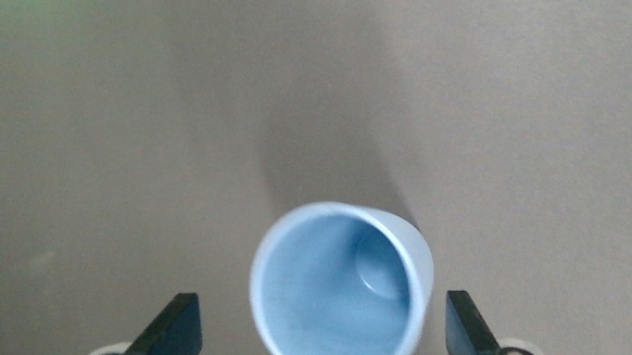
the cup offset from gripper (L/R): 0.6 cm right
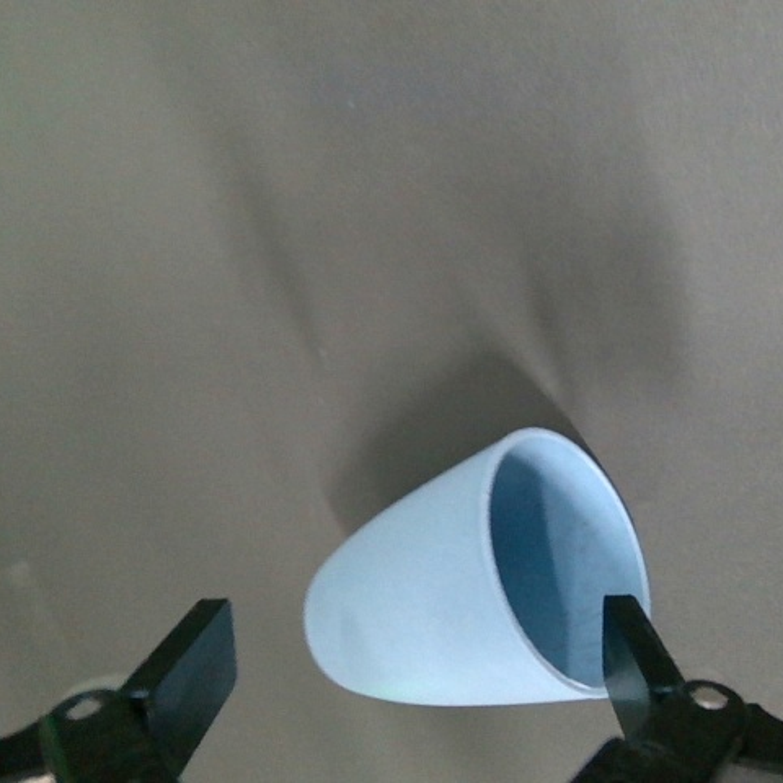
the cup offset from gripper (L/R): 1.1 cm right
